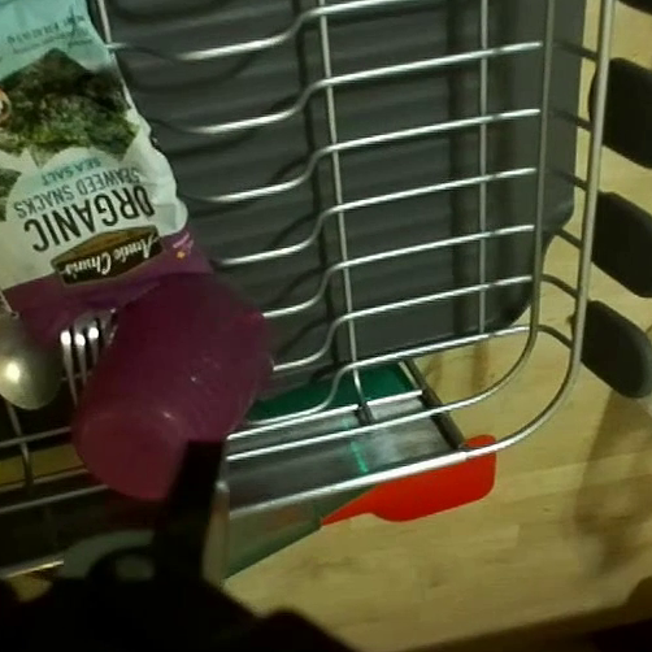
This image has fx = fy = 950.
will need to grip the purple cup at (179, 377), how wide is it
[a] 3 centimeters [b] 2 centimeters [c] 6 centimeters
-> c
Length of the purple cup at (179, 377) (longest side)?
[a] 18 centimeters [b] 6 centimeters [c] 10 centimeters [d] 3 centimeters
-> c
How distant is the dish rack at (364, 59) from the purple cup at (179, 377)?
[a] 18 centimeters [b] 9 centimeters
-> a
